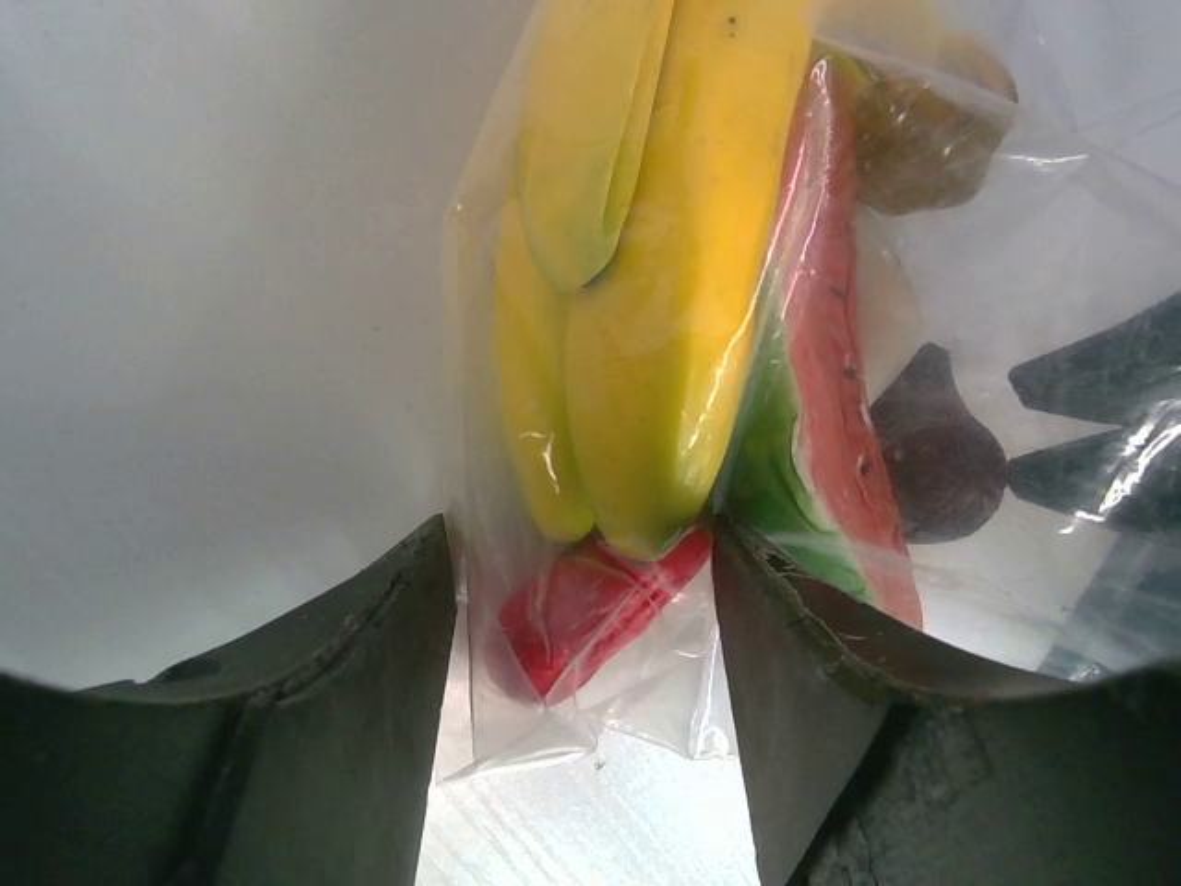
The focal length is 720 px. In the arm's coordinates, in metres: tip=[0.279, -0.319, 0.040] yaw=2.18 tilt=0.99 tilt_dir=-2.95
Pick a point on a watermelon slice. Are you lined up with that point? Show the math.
Watermelon slice: at (809, 488)
Where the gripper would land if lowered vertically: (585, 533)
Offset right in the image ≈ 0.030 m
Offset up in the image ≈ 0.010 m
Image right, in the arm's axes = (cos(yaw), sin(yaw)) = (cos(2.18), sin(2.18)) = (-0.572, 0.820)
Image up, in the arm's axes = (-sin(yaw), cos(yaw)) = (-0.820, -0.572)
Move = offset right × image right + offset up × image up = 0.030 × (-0.572, 0.820) + 0.010 × (-0.820, -0.572) = (-0.025, 0.019) m
Goal = tip + move = (0.279, -0.319) + (-0.025, 0.019) = (0.254, -0.300) m
Distance to move = √((-0.025)² + 0.019²) = 0.031 m
Lined up (within 0.02 m)? 0.031 ≥ 0.02, so no
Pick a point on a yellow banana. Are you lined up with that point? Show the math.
Yellow banana: at (661, 331)
Where the gripper would land if lowered vertically: (585, 533)
Offset right in the image ≈ -0.007 m (measured parallel to the ground, though from here the point appears right of the landing spot)
Offset up in the image ≈ 0.037 m
Image right, in the arm's axes = (cos(yaw), sin(yaw)) = (cos(2.18), sin(2.18)) = (-0.572, 0.820)
Image up, in the arm's axes = (-sin(yaw), cos(yaw)) = (-0.820, -0.572)
Move = offset right × image right + offset up × image up = -0.007 × (-0.572, 0.820) + 0.037 × (-0.820, -0.572) = (-0.026, -0.027) m
Goal = tip + move = (0.279, -0.319) + (-0.026, -0.027) = (0.253, -0.346) m
Distance to move = √((-0.026)² + (-0.027)²) = 0.037 m
Lined up (within 0.02 m)? 0.037 ≥ 0.02, so no
